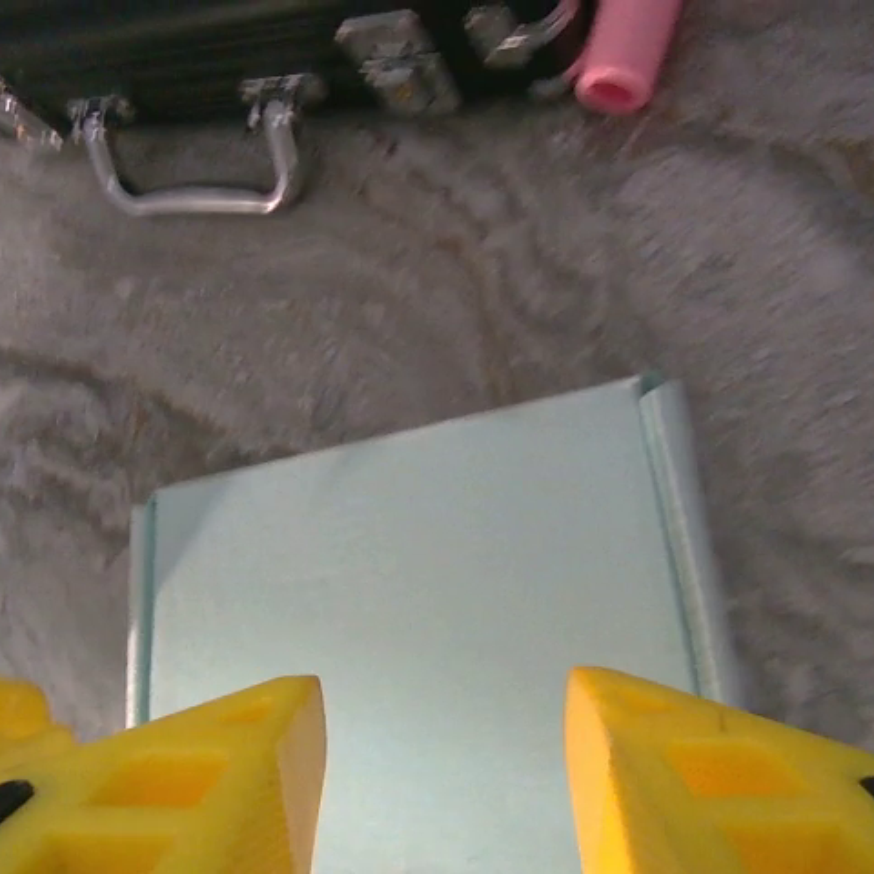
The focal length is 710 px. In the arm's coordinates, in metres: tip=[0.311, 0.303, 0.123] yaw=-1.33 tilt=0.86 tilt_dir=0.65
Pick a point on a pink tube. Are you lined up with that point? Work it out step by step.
Pink tube: pixel (630, 31)
Where the gripper would land if lowered vertically: (613, 689)
Offset right in the picture ≈ 0.027 m
Offset up in the picture ≈ 0.183 m
Picture right, in the arm's axes = (cos(yaw), sin(yaw)) = (cos(-1.33), sin(-1.33)) = (0.238, -0.971)
Picture up, in the arm's axes = (-sin(yaw), cos(yaw)) = (0.971, 0.238)
Move = offset right · picture right + offset up · picture up = 0.027 · (0.238, -0.971) + 0.183 · (0.971, 0.238) = (0.184, 0.017) m
New position = tip + move = (0.311, 0.303) + (0.184, 0.017) = (0.495, 0.320) m
Distance to move = √(0.184² + 0.017²) = 0.185 m
Lined up (within 0.02 m)? 0.185 ≥ 0.02, so no
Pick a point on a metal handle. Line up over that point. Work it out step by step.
Metal handle: pixel (190, 199)
Where the gripper would land if lowered vertically: (613, 689)
Offset right in the picture ≈ -0.148 m
Offset up in the picture ≈ 0.187 m
Picture right, in the arm's axes = (cos(yaw), sin(yaw)) = (cos(-1.33), sin(-1.33)) = (0.238, -0.971)
Picture up, in the arm's axes = (-sin(yaw), cos(yaw)) = (0.971, 0.238)
Move = offset right · picture right + offset up · picture up = -0.148 · (0.238, -0.971) + 0.187 · (0.971, 0.238) = (0.146, 0.188) m
New position = tip + move = (0.311, 0.303) + (0.146, 0.188) = (0.457, 0.491) m
Distance to move = √(0.146² + 0.188²) = 0.238 m
Lined up before moving (within 0.02 m)? 0.238 ≥ 0.02, so no
